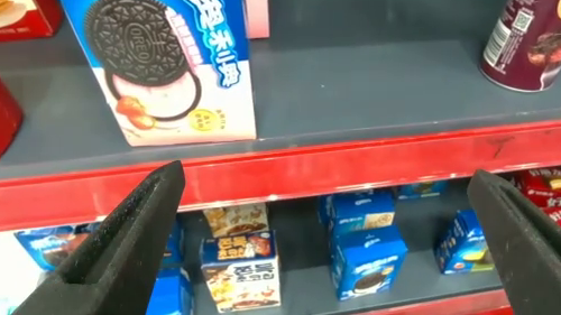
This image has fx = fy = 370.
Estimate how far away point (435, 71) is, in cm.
33.5
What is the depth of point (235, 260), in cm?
50.9
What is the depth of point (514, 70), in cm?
31.3
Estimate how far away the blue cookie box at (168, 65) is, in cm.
22.8
